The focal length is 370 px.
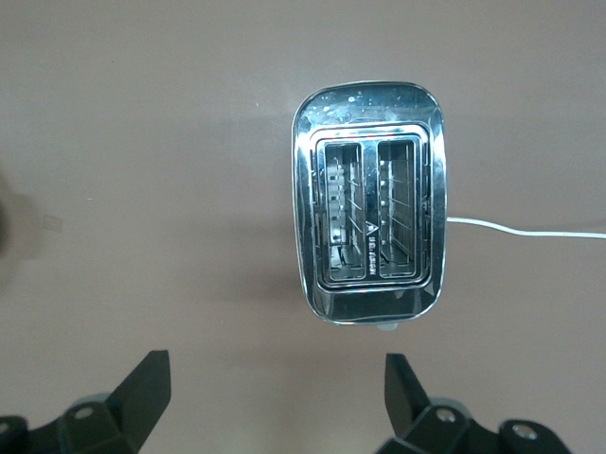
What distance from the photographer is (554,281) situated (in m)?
0.57

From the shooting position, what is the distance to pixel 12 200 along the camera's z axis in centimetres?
55.9

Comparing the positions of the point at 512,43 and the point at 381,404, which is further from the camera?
the point at 381,404

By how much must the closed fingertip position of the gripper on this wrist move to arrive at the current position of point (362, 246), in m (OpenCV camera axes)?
(0.071, -0.041, 0.223)

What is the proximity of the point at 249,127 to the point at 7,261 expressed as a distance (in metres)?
0.44

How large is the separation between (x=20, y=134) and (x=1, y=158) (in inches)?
1.89

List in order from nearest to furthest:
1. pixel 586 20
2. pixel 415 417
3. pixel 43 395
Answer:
pixel 415 417 → pixel 586 20 → pixel 43 395

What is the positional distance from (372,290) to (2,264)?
1.917ft

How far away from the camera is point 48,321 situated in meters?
0.59

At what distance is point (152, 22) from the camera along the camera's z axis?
51.5cm

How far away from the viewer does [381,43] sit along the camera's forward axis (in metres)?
0.52

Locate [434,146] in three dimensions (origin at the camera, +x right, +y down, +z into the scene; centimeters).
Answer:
(12.7, -8.1, 36.0)

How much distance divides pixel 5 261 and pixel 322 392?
553 mm

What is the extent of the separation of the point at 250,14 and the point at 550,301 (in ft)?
2.08

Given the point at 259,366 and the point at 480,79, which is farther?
the point at 259,366

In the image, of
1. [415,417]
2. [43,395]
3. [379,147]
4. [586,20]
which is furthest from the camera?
[43,395]

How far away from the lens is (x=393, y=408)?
13.5 cm

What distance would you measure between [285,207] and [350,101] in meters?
0.24

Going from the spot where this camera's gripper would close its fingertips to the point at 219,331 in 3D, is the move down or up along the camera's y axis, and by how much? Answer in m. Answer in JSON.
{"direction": "down", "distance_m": 0.108}

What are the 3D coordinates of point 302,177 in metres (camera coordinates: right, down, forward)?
(-0.003, -0.052, 0.370)

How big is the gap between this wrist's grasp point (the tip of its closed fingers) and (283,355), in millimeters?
463

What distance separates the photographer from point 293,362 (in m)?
0.60

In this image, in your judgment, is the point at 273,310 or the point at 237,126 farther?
the point at 273,310

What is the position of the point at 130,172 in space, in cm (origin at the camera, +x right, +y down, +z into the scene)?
(-26.5, -8.5, 55.1)

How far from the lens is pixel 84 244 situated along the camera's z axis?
0.57 metres

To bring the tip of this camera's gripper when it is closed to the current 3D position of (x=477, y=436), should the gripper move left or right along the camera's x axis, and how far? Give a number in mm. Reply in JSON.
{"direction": "right", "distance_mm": 59}

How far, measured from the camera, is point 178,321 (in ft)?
1.94
